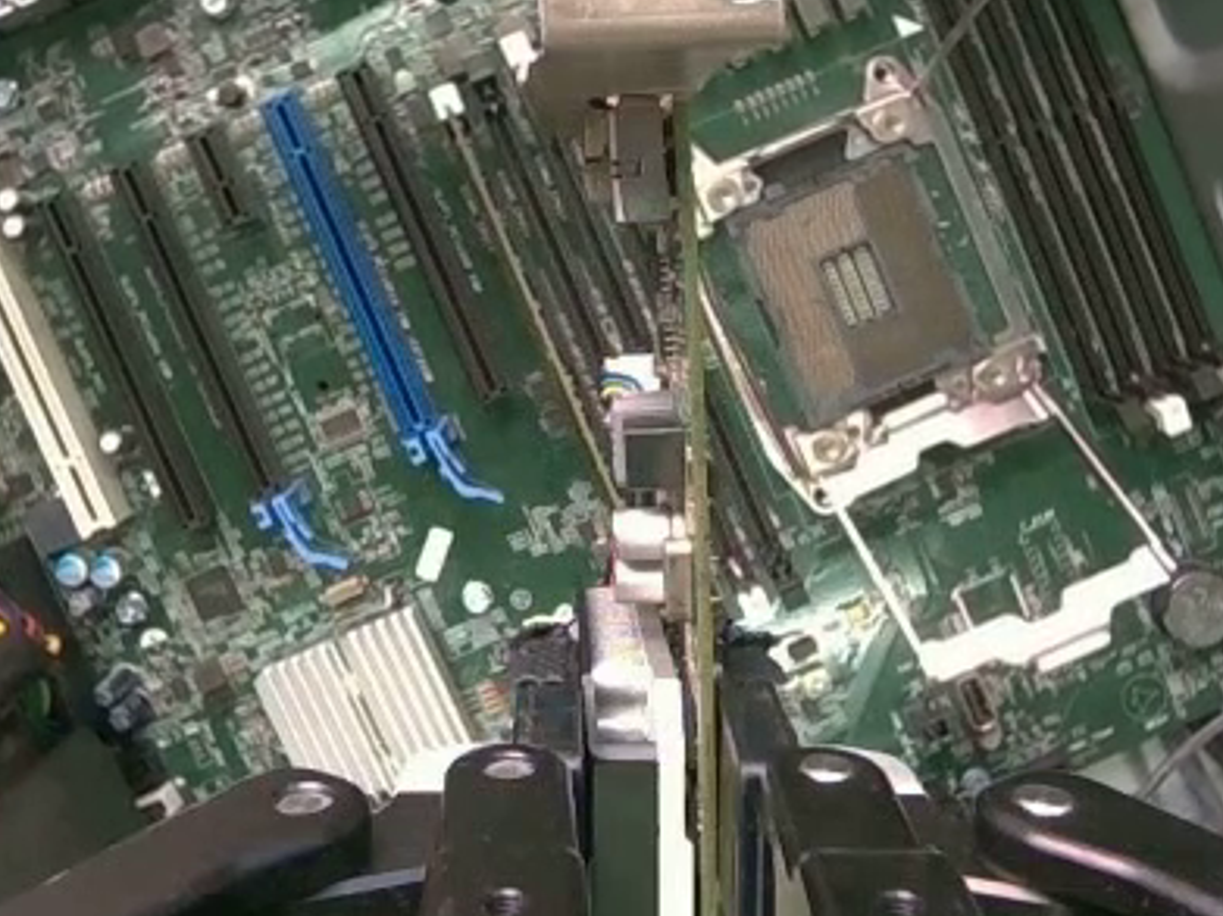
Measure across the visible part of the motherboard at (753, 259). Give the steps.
Physical size ≈ 30.3 cm
Endpoints: (52, 564), (1145, 90)
Size in the image = √((1145 - 52)² + (564 - 90)²) = 1191 px
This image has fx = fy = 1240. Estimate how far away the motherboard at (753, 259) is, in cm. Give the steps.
Distance from the camera = focal length · physical size / size in the image = 1240 · 30.3 / 1191 = 31.5 cm
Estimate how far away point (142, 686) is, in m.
0.313
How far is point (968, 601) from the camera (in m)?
0.321
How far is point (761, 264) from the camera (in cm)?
31.3
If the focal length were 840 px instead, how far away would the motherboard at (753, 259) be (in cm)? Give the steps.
Distance from the camera = focal length · physical size / size in the image = 840 · 30.3 / 1191 = 21.4 cm
